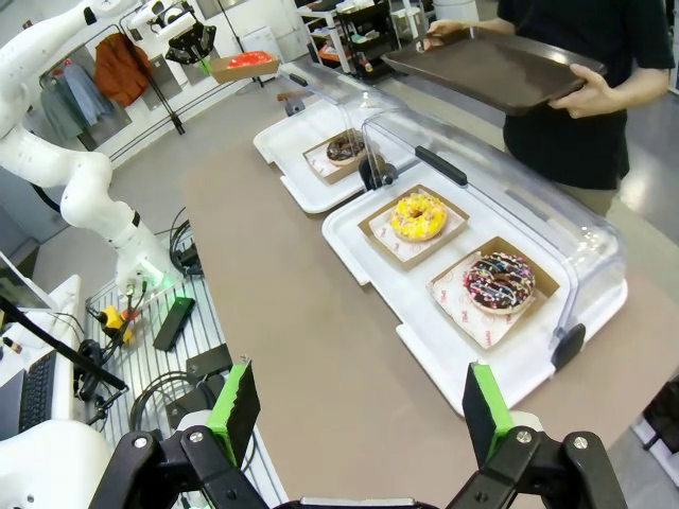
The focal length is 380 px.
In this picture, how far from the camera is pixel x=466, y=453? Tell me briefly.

Maybe 403 mm.

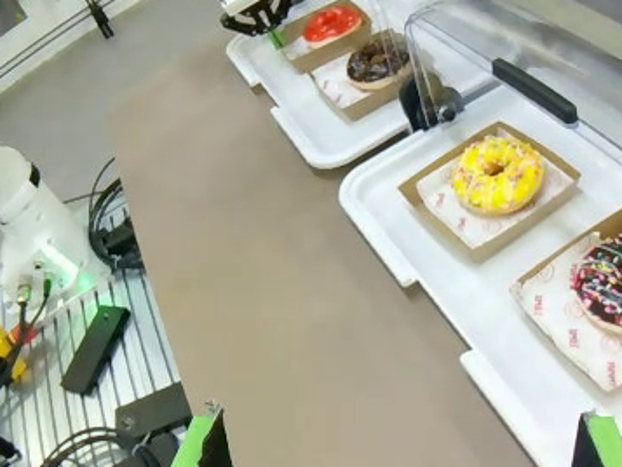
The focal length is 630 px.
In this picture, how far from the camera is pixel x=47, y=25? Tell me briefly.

Maybe 3867 mm.

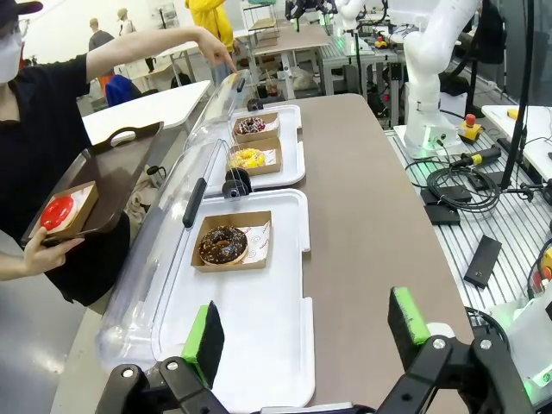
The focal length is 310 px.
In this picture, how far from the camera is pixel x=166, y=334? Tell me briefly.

Maybe 471 mm.

